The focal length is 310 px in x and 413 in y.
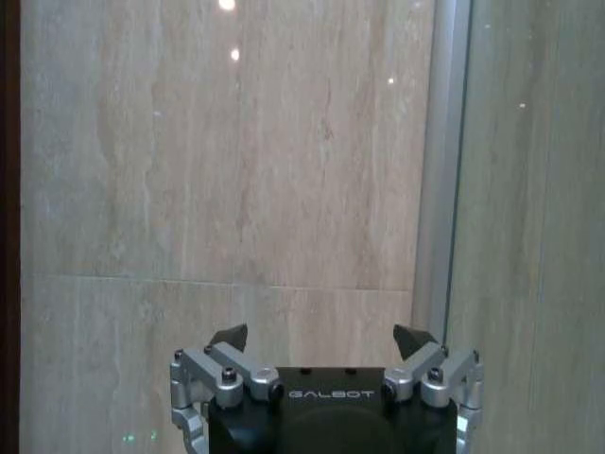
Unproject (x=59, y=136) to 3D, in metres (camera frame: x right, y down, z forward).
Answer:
(-0.274, -0.079, 0.339)

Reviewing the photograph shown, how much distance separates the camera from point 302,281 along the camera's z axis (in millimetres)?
388

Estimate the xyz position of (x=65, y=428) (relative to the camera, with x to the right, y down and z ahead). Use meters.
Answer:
(-0.282, 0.173, 0.358)

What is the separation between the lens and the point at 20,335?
345 millimetres

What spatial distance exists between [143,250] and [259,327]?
154 millimetres

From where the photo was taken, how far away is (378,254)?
15.79 inches

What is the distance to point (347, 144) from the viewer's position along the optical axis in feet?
1.266

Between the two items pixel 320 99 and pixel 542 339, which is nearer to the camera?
pixel 320 99

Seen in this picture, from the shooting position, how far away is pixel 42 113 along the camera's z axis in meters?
0.335

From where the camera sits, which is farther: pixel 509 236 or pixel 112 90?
pixel 509 236

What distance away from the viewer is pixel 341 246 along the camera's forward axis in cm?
39.3

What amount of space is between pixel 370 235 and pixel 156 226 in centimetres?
26.1

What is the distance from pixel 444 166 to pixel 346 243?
0.148 m

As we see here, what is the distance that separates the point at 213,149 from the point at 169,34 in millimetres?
107

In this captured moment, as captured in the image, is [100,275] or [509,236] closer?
[100,275]

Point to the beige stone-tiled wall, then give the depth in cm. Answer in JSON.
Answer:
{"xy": [227, 160], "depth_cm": 36.6}

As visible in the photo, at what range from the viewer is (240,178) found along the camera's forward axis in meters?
0.370

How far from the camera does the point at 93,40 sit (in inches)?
13.28
